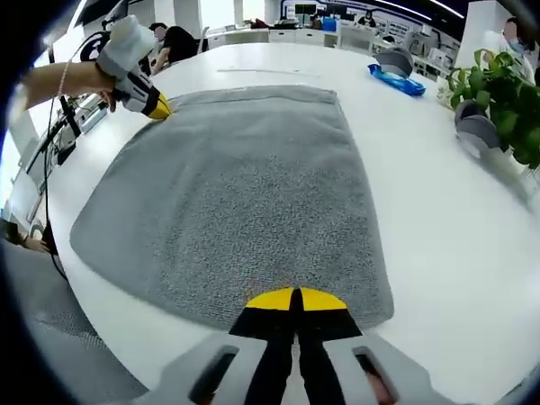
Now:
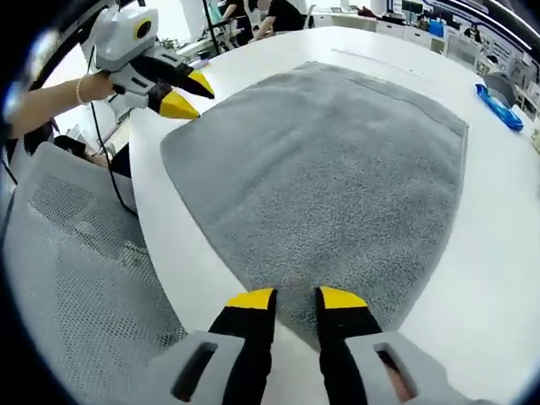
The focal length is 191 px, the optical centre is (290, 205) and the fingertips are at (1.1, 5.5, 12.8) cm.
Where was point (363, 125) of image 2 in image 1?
[243, 134]
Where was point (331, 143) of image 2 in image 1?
[226, 161]
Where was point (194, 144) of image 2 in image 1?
[100, 222]
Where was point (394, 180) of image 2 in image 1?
[297, 165]
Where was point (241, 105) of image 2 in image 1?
[126, 166]
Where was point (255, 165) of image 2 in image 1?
[166, 216]
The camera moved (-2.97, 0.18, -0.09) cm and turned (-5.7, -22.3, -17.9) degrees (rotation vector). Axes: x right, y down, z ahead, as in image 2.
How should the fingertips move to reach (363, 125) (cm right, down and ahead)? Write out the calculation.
In image 1: (243, 134)
Lens distortion: too large to triangulate
Depth ≈ 19.9 cm
Right of the camera ≈ 8.5 cm
Down from the camera ≈ -9.4 cm
From the fingertips = (right, down, depth) - fingertips = (8.5, -9.4, 19.9) - (1.1, 5.5, 12.8) = (7.4, -14.9, 7.1) cm
Is that point where the fingertips would close? no
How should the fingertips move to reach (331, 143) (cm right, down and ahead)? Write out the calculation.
In image 1: (226, 161)
Lens distortion: too large to triangulate
Depth ≈ 18.9 cm
Right of the camera ≈ 4.3 cm
Down from the camera ≈ -6.4 cm
From the fingertips = (right, down, depth) - fingertips = (4.3, -6.4, 18.9) - (1.1, 5.5, 12.8) = (3.2, -11.9, 6.1) cm
Is that point where the fingertips would close? no
